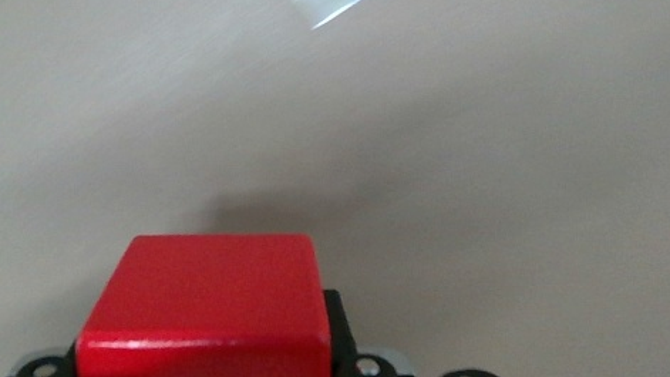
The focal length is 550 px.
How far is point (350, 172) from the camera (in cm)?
21.1
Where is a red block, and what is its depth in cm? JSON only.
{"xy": [204, 339], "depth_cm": 10.6}
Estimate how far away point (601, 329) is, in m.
0.21
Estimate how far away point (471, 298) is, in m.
0.21
